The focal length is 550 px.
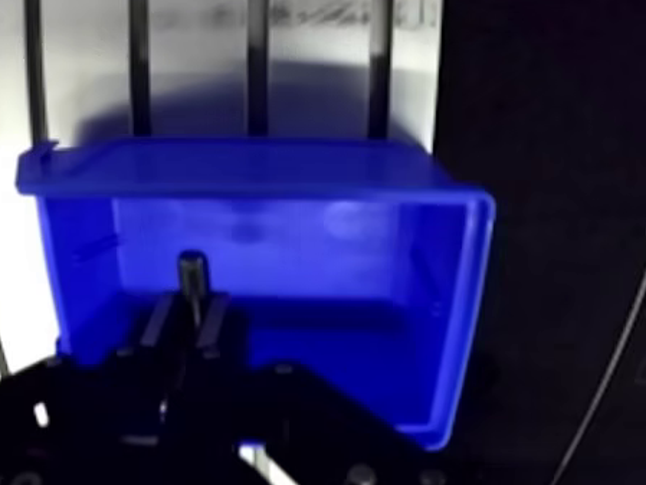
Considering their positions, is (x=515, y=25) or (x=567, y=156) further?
(x=567, y=156)

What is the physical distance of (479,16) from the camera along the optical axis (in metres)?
1.066

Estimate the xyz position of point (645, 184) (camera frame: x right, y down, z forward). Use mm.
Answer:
(831, -152, 1241)

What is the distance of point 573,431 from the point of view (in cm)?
155.6

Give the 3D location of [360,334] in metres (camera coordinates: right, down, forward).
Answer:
(0.018, 0.043, 0.255)

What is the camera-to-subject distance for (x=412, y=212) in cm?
24.3

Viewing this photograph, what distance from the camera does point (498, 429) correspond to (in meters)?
1.536

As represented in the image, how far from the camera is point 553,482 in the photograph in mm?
1644

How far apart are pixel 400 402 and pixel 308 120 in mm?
121

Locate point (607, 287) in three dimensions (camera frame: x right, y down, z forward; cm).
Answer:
(77.6, 11.6, 135.3)

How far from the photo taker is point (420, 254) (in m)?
0.232

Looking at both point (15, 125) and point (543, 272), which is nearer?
point (15, 125)

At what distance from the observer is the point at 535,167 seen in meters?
1.213

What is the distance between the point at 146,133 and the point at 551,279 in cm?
130.0

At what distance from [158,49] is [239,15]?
36 mm

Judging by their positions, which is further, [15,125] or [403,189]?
[15,125]

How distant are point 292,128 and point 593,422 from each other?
1.698m

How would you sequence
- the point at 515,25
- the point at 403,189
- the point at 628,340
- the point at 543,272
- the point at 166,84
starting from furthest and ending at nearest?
the point at 628,340
the point at 543,272
the point at 515,25
the point at 166,84
the point at 403,189

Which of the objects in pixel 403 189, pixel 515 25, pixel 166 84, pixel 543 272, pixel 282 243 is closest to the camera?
pixel 403 189

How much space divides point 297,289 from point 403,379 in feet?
0.214

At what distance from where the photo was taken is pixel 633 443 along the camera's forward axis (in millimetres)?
1583

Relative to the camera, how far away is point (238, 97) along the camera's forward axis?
0.725 ft

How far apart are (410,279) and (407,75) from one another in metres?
0.092
